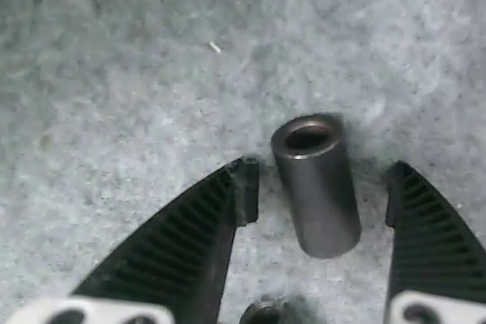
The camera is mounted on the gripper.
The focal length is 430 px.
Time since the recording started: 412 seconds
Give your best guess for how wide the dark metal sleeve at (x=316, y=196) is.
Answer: 0.02 metres
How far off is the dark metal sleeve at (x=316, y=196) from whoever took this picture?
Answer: 0.11 metres
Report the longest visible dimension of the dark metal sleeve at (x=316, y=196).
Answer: 0.04 metres
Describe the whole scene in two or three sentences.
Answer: A dark, hollow metal cylinder sits on a mottled grey surface between two black, ridged gripper fingers. Part of another dark object with a round opening shows at the bottom edge, and a tiny pale sliver lies near the top.
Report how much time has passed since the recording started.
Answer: 412 seconds have passed since the recording started.
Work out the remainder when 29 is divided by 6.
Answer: The remainder is 5
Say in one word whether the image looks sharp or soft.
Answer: Soft
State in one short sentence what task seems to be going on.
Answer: A gripper seems to be lining up to grasp a hollow metal cylinder.
